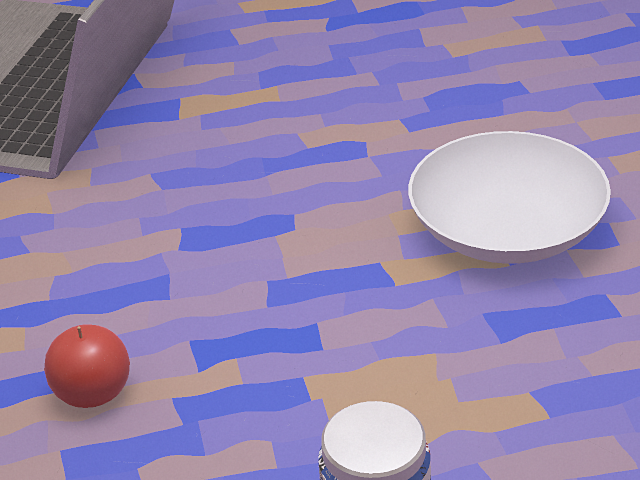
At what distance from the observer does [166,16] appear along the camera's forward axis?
62.73 inches

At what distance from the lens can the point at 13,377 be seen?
1188 millimetres

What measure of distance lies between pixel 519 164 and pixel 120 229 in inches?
14.65

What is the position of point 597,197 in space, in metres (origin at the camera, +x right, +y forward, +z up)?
(0.244, 1.280, 0.037)

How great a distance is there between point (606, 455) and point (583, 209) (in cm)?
27.9

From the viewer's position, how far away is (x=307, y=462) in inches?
43.14

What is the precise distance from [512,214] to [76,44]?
1.371ft

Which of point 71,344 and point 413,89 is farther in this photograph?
point 413,89

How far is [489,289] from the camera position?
4.064 ft

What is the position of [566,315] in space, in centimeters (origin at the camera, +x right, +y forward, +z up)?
(20.5, 120.8, -6.3)

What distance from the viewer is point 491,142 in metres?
1.343

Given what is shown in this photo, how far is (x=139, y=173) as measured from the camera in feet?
4.598

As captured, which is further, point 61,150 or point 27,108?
point 27,108

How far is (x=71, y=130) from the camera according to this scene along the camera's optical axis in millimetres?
1381

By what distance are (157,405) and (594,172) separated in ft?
1.452

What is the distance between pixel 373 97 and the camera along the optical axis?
1482 mm

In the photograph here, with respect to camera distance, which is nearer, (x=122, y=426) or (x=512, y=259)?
(x=122, y=426)

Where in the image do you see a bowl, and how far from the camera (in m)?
[509, 195], 1.333 m
